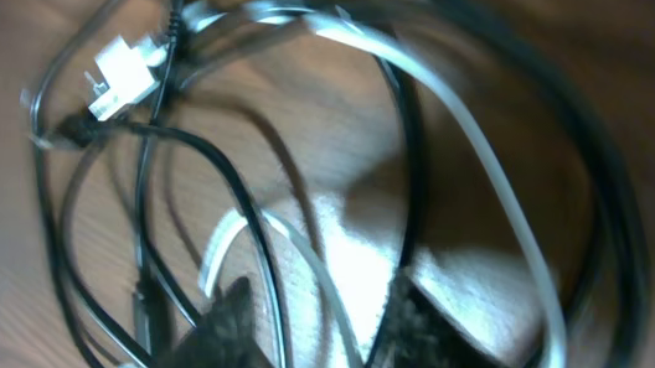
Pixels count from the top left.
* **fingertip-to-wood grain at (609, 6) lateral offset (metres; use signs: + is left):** -0.059
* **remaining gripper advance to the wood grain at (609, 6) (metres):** 0.014
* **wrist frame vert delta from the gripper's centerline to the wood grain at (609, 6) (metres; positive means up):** +0.068
